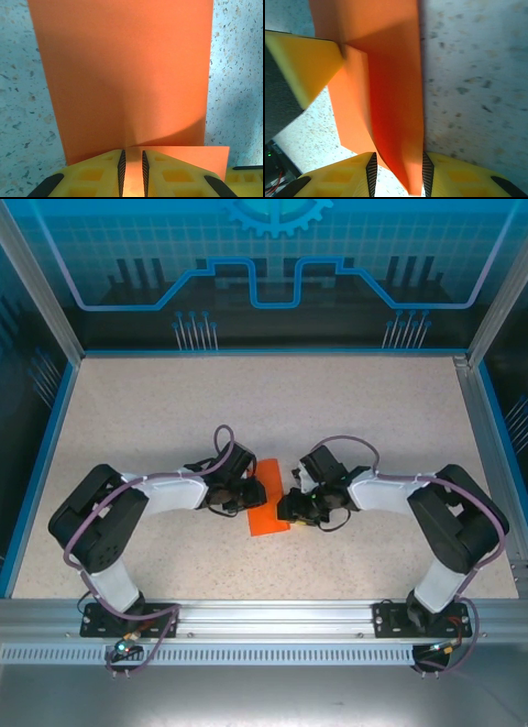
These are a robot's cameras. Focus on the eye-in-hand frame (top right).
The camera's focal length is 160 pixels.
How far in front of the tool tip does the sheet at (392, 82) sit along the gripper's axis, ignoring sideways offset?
1.6 cm

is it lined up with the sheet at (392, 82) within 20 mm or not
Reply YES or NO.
NO

